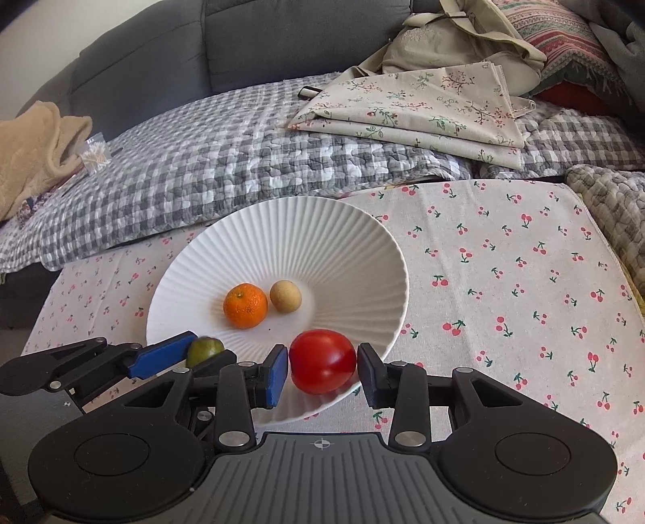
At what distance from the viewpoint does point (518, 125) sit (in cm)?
30.7

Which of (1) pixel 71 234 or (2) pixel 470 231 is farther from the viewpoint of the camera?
(1) pixel 71 234

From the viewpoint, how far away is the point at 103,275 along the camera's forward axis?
34.6 centimetres

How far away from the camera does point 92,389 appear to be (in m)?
0.12

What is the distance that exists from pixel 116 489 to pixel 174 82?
0.95 m

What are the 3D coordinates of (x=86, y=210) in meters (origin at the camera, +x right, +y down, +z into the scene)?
(-0.403, -0.116, 0.382)

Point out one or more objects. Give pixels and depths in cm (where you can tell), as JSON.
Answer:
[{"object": "orange mandarin", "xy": [245, 305], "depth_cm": 22.9}, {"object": "white ribbed plate", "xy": [323, 242], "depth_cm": 26.6}, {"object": "cherry-print cloth", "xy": [504, 282], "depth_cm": 22.9}, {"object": "small tan fruit", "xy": [285, 296], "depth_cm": 23.7}, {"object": "green fruit", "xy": [205, 349]}, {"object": "red tomato", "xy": [323, 361], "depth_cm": 12.7}]

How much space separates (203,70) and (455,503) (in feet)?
3.19

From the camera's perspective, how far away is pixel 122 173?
0.40 meters

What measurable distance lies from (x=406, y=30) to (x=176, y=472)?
0.75 metres

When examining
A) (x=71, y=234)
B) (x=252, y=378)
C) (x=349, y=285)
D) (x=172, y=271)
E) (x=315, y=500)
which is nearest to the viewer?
(x=315, y=500)

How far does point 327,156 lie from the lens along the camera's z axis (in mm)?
335

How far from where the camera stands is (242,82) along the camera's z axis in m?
0.66

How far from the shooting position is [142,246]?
365mm

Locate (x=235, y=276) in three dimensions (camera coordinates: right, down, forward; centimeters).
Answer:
(-8.2, -0.2, 27.2)

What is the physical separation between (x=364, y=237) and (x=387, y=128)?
0.18 meters

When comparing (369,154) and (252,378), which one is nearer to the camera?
(252,378)

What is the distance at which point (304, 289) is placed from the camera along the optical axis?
10.22 inches
